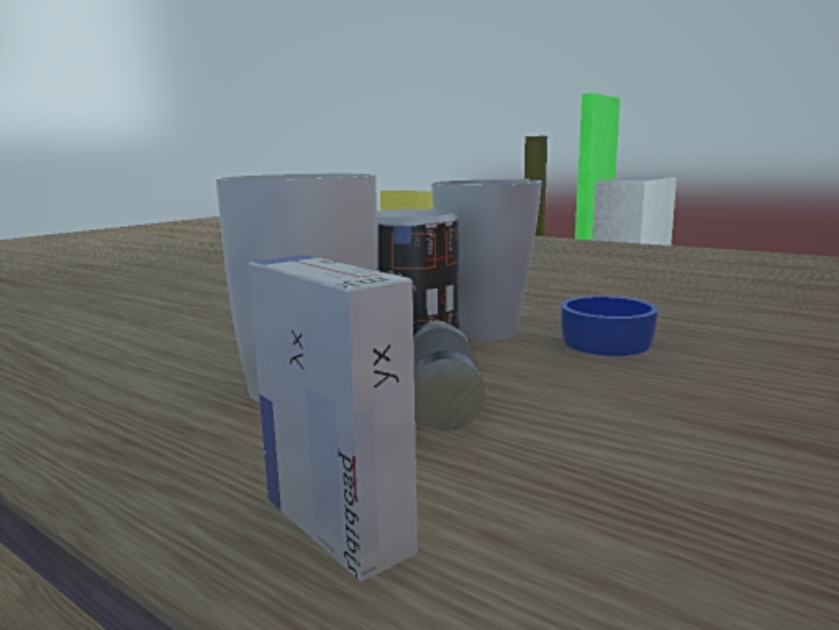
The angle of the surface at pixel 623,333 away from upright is 5°.
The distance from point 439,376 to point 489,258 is 0.175m.
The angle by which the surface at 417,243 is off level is 90°.
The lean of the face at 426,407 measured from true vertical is 0°.
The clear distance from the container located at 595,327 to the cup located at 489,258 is 0.033m.
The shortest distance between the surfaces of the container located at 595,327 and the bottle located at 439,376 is 0.100m.
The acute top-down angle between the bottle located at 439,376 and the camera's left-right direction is 88°.
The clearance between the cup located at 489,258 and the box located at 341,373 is 0.234m.
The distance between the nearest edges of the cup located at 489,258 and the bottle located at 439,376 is 0.069m.
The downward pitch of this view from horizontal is 14°.
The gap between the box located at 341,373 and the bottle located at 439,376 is 0.069m.
